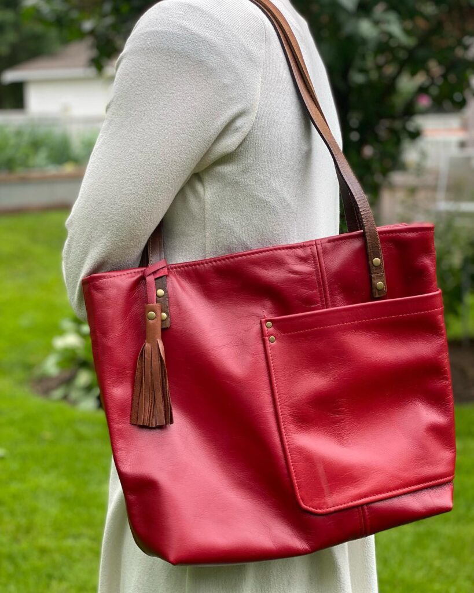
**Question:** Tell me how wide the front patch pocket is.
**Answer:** 19.8 cm

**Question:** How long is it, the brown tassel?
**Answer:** 11.8 cm

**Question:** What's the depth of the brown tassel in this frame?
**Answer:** 115.4 cm

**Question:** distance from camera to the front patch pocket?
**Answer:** 119.5 cm

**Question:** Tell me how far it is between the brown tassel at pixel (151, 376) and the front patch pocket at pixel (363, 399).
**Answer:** 21.2 cm

